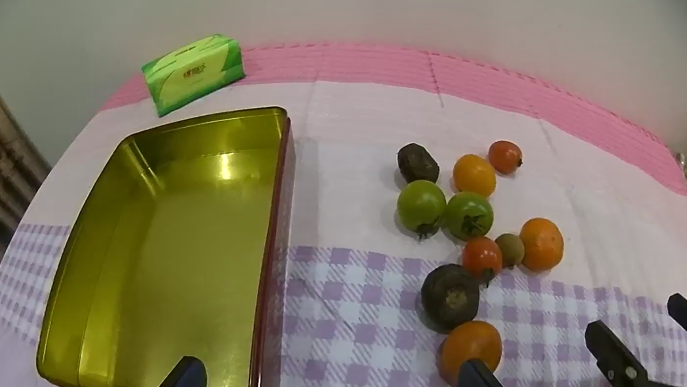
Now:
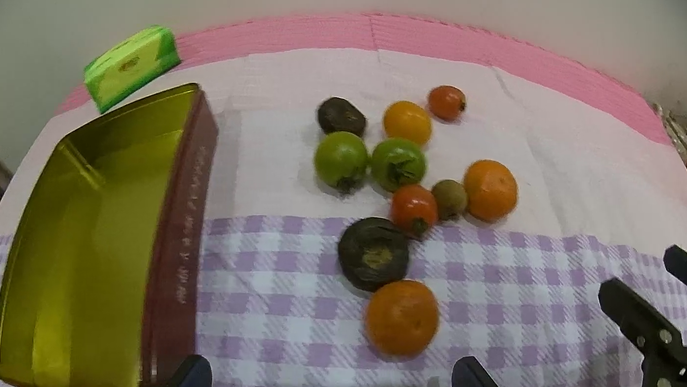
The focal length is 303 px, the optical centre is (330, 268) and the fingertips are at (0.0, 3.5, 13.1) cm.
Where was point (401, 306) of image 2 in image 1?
[477, 343]
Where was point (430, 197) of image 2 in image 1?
[497, 249]
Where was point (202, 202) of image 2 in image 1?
[287, 229]
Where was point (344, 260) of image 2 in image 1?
[428, 300]
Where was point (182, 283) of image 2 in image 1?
[275, 305]
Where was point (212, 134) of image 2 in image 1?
[293, 161]
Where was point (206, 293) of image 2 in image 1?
[291, 317]
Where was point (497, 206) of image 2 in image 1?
[546, 260]
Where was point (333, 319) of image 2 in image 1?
[411, 350]
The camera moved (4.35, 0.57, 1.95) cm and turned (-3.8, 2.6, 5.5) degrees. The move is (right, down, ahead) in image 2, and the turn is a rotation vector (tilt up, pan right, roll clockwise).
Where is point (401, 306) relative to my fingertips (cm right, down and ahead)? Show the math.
Match in image 1: (477, 343)
Lens distortion: too large to triangulate
Depth: about 12.8 cm
Right of the camera = (x - centre x) * depth / focal length = (401 - 330) * 12.8 / 303 = 3.0 cm
Down from the camera = (y - centre y) * depth / focal length = (306 - 268) * 12.8 / 303 = 1.6 cm
Offset = (right, down, depth) - fingertips = (3.0, 1.6, 12.8) - (0.0, 3.5, 13.1) = (3.0, -1.9, -0.3) cm
Between the fingers? no
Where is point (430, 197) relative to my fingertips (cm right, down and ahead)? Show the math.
Match in image 1: (497, 249)
Lens distortion: too large to triangulate
Depth: about 16.0 cm
Right of the camera: about 5.6 cm
Down from the camera: about -4.0 cm
Offset = (right, down, depth) - fingertips = (5.6, -4.0, 16.0) - (0.0, 3.5, 13.1) = (5.6, -7.5, 2.9) cm
Between the fingers? no
